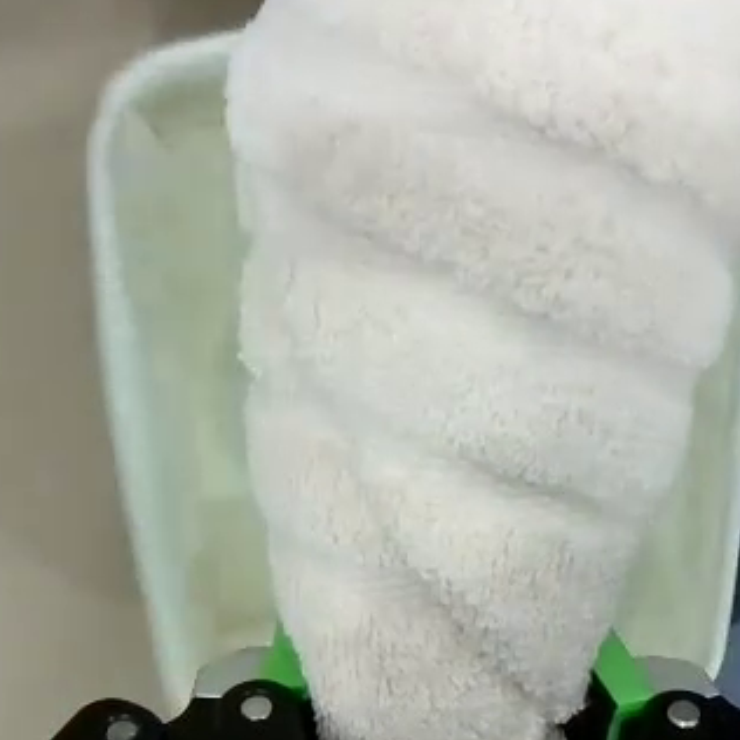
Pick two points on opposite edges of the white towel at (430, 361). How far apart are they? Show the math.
Real size ≈ 5.9 cm
Edge pixels: (242, 324), (688, 412)
Apparent size = √((688 - 242)² + (412 - 324)²) = 455 px
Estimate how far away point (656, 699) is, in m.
0.11
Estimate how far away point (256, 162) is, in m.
0.10
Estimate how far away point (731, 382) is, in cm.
32.6
